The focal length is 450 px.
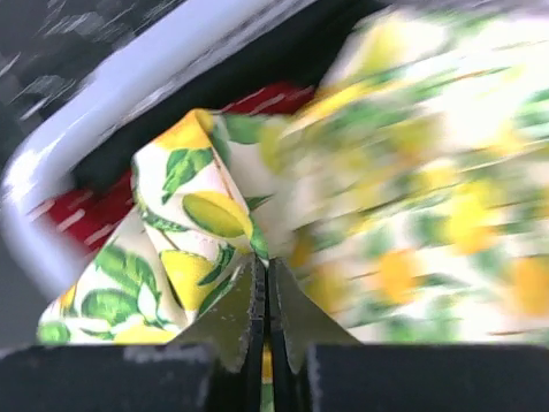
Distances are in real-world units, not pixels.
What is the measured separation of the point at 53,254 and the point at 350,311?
11.8cm

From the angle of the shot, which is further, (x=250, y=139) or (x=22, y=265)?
(x=22, y=265)

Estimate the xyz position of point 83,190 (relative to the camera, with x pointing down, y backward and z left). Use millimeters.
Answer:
(-6, -188, 80)

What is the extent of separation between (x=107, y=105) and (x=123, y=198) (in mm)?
39

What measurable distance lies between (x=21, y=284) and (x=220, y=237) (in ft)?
0.667

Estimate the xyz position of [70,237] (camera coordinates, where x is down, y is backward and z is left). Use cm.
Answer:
(1.3, -18.1, 8.2)

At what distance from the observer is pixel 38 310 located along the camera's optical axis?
0.895ft

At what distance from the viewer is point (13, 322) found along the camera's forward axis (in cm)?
27.0

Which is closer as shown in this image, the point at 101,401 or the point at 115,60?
the point at 101,401

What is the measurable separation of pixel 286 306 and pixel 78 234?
11.8 centimetres

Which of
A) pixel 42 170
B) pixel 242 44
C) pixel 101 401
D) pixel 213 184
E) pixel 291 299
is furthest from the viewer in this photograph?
pixel 242 44

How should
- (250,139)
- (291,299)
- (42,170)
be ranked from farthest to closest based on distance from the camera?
(42,170) > (250,139) > (291,299)

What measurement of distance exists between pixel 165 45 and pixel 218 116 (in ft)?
0.175

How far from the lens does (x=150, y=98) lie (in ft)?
0.630

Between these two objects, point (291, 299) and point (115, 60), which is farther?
point (115, 60)

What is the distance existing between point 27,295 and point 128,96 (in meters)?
0.161

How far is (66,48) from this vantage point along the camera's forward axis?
0.915 feet

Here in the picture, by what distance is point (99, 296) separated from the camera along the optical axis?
5.14 inches

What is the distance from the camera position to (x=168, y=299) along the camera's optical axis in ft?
0.424

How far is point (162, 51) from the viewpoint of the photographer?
0.182 m

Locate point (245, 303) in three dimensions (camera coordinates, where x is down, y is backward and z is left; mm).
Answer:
(22, -101, 6)

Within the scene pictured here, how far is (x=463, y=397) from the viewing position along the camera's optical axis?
0.102 ft

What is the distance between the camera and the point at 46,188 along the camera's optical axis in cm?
18.0
